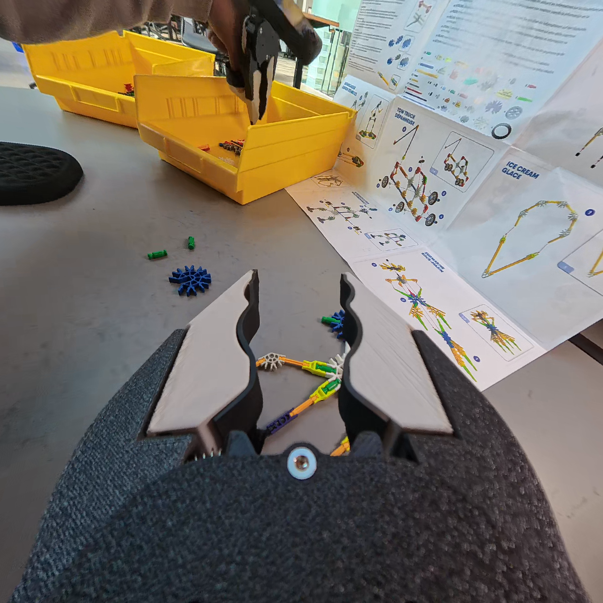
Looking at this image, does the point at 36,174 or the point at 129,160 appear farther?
the point at 129,160

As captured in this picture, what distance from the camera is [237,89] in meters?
0.433

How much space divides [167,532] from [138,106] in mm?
493

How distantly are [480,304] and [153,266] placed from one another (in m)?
0.373

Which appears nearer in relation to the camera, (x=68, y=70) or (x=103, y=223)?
(x=103, y=223)

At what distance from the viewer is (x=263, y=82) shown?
0.449 metres

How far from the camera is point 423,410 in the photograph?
0.217 feet

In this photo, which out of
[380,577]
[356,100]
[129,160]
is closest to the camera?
[380,577]

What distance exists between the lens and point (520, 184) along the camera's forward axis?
28.9 cm

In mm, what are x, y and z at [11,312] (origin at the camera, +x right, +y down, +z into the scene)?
(-223, 8, 195)

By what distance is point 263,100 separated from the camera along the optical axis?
0.475 m

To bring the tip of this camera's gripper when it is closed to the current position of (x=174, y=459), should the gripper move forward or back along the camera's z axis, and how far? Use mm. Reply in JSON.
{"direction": "back", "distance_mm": 97}

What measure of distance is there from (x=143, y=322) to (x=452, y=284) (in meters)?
0.348

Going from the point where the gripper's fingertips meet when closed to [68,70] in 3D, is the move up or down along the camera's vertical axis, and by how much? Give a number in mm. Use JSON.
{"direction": "up", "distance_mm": 417}

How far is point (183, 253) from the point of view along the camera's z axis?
275 millimetres

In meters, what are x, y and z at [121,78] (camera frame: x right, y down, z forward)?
(-0.416, -0.515, 0.583)

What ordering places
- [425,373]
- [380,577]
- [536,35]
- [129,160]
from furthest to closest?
[129,160] > [536,35] > [425,373] > [380,577]

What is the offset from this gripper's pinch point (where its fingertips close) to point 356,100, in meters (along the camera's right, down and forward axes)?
(0.099, -0.350, 0.304)

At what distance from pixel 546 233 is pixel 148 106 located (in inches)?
21.28

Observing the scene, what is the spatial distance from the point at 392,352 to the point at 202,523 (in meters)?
0.066

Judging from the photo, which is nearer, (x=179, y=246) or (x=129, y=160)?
(x=179, y=246)

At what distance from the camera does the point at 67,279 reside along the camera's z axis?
22.5 centimetres

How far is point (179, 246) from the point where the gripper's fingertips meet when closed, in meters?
0.192

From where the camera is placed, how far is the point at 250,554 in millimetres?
41

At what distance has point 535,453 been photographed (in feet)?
0.639

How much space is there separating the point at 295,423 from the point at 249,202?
0.310 meters

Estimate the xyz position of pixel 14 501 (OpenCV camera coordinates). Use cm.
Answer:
(-14.6, 10.2, 12.9)
